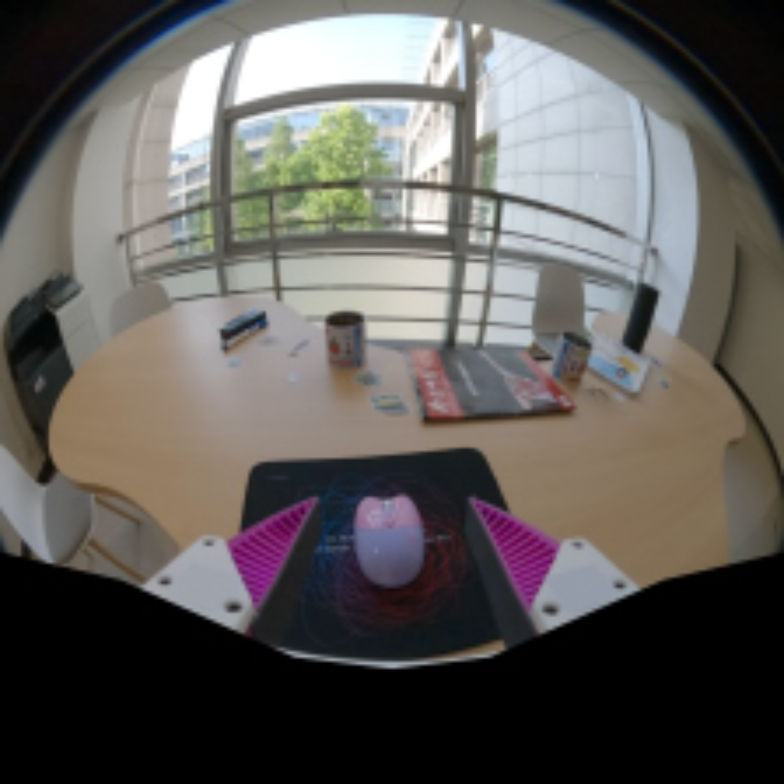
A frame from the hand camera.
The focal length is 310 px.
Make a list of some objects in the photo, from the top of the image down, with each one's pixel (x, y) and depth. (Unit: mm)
1. white chair: [558, 288], 1342 mm
2. black cylindrical bottle: [645, 299], 615 mm
3. cylindrical tin can: [344, 330], 499 mm
4. cylindrical tin can: [572, 355], 504 mm
5. red and gray magazine: [470, 383], 515 mm
6. pink computer mouse: [386, 530], 258 mm
7. black mouse pad: [446, 610], 222 mm

